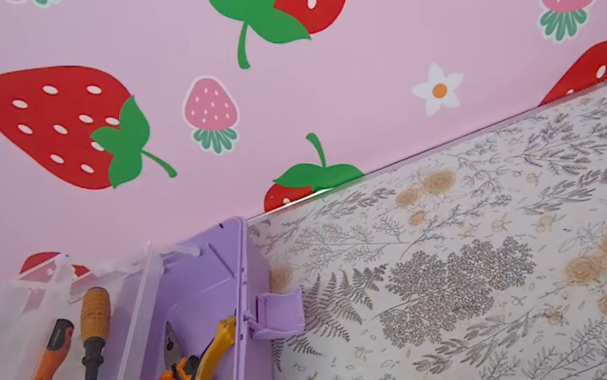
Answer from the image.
**Question:** From where this photo was taken, how far away is the spot at pixel (465,216)?
**Answer:** around 520 mm

**Question:** From the camera, how far is the spot at pixel (292,372)?
**Answer:** around 487 mm

**Question:** Report the depth value at the spot at pixel (369,44).
**Answer:** around 594 mm

**Question:** What is the distance between the spot at pixel (509,45) and the spot at pixel (465,216), measured point to point?
**Answer:** around 209 mm

**Question:** Looking from the camera, how much further away is the spot at pixel (490,19) than the spot at pixel (590,175)?
**Answer:** around 89 mm

**Question:** How far off is the spot at pixel (509,45) from whoever took this picture?
**Answer:** around 578 mm

**Question:** What is the depth value of the spot at pixel (131,291)?
**Answer:** around 566 mm

